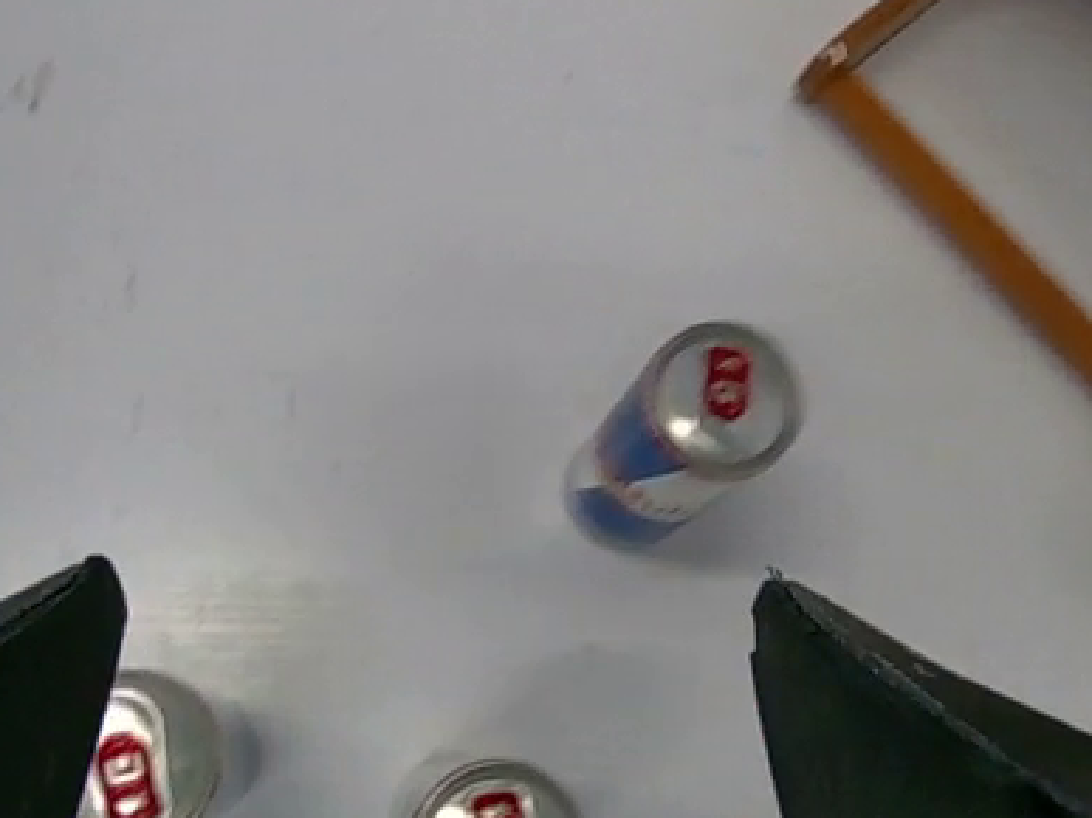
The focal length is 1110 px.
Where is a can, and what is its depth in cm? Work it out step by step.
Pixel: (712, 410)
Edges: (629, 388), (727, 486)
Size in pixels = sqrt((727 - 629)**2 + (486 - 388)**2) = 139 px
Real size ~ 4.5 cm
Distance = focal length * real size / size in pixels = 1110 * 4.5 / 139 = 35.9 cm
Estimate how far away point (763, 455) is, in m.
0.352
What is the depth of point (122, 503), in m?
0.452
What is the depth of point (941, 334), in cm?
51.8
